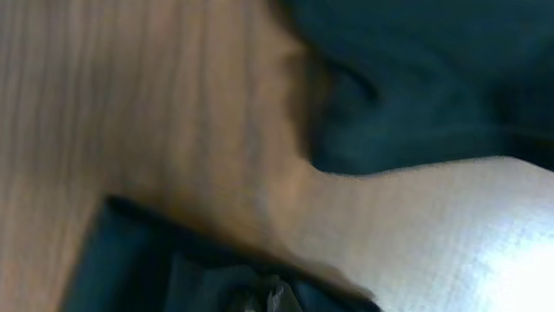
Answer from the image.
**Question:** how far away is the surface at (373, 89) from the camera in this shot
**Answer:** Somewhere near 141 mm.

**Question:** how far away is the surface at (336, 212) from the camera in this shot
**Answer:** Somewhere near 165 mm.

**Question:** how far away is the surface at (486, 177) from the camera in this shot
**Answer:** Somewhere near 160 mm.

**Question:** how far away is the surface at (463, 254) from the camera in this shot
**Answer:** Somewhere near 161 mm.

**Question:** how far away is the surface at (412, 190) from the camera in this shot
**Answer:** Somewhere near 162 mm.

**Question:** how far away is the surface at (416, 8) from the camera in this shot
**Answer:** Somewhere near 139 mm.

